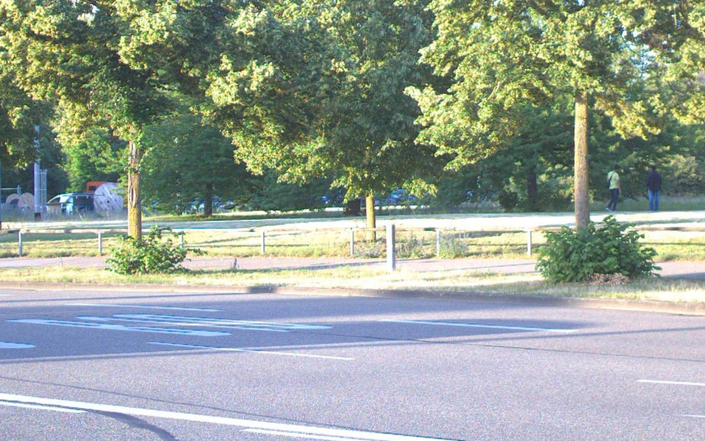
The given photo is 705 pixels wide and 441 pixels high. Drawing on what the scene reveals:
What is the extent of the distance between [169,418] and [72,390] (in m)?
1.88

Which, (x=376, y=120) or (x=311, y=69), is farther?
(x=376, y=120)

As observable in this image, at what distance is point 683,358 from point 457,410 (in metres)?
5.07

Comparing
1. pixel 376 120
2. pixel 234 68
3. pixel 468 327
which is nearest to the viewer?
pixel 468 327

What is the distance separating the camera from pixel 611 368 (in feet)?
52.3

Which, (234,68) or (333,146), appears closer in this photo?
(234,68)

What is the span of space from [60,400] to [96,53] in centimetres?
2182

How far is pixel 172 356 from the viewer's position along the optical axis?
16691 mm

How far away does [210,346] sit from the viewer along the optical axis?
718 inches

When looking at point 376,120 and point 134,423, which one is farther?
point 376,120

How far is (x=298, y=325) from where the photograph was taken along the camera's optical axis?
21.4 metres

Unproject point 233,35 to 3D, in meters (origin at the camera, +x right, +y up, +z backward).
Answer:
(-2.29, 3.55, -33.74)

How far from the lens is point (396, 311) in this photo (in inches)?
936

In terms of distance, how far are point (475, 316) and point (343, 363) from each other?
266 inches

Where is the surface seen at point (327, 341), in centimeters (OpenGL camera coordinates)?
(-26, -129, -1881)

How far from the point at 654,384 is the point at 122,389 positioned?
4344 mm

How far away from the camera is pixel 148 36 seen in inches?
1278

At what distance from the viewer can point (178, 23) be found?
32093 mm

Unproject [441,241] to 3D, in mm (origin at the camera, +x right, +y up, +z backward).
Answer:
(2127, -509, -41906)

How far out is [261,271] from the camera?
34.6 metres

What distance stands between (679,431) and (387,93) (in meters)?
30.8

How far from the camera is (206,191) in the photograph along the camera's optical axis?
79.8 m

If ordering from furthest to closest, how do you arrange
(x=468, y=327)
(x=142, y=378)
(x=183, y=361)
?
(x=468, y=327) > (x=183, y=361) > (x=142, y=378)
